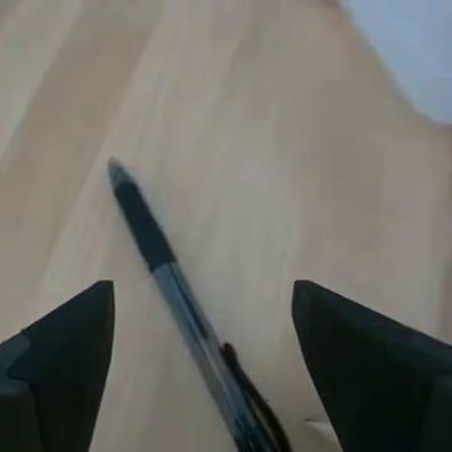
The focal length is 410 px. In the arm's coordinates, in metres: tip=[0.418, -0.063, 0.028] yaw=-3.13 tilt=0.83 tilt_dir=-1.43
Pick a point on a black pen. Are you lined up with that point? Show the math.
Black pen: pixel (172, 283)
Where the gripper would land, going straight down: (213, 329)
Gap right in the picture ≈ -0.014 m
Gap up in the picture ≈ 0.016 m
Picture right, in the arm's axes = (cos(yaw), sin(yaw)) = (cos(-3.13), sin(-3.13)) = (-1.000, -0.012)
Picture up, in the arm's axes = (-sin(yaw), cos(yaw)) = (0.012, -1.000)
Move = gap right * picture right + gap up * picture up = -0.014 * (-1.000, -0.012) + 0.016 * (0.012, -1.000) = (0.014, -0.016) m
Goal = tip + move = (0.418, -0.063) + (0.014, -0.016) = (0.432, -0.079) m
Length of the move = sqrt(0.014^2 + (-0.016)^2) = 0.021 m
Lined up (within 0.02 m)? 0.021 >= 0.02, so no
